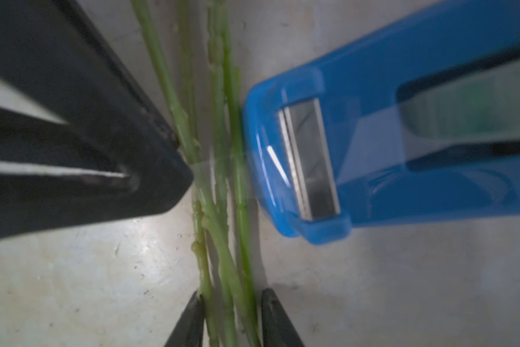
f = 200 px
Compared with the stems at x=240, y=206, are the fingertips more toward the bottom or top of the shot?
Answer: Bottom.
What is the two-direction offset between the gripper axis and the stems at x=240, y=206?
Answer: Right: 0.2 centimeters, up: 3.9 centimeters.
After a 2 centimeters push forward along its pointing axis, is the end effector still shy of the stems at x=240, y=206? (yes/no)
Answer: No.
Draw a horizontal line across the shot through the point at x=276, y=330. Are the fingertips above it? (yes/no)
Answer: Yes.
